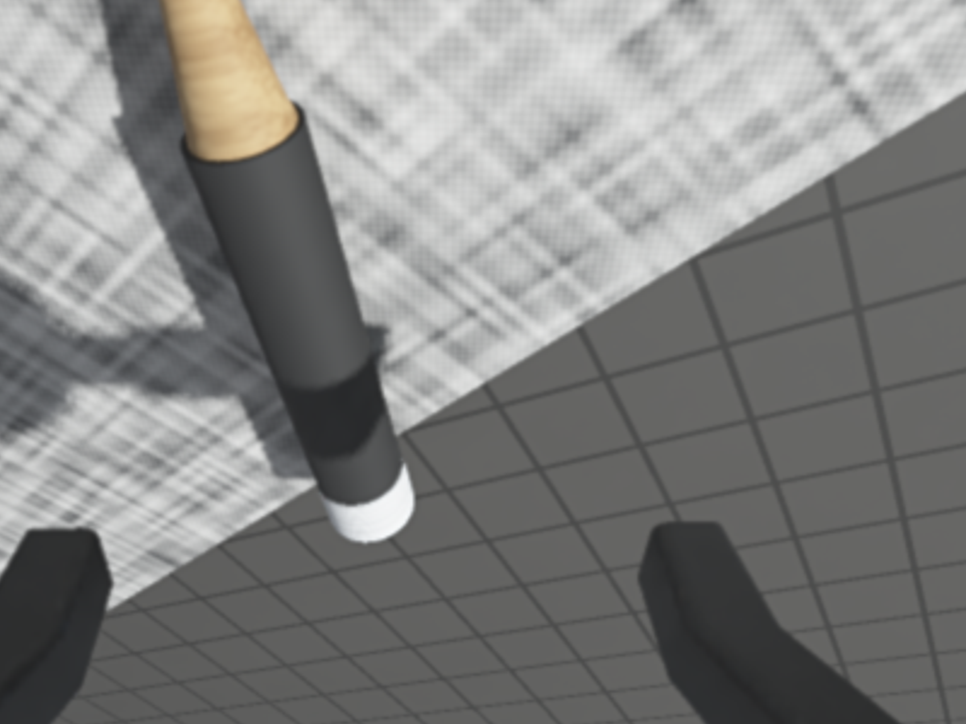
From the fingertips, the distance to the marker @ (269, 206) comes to 0.050 metres.
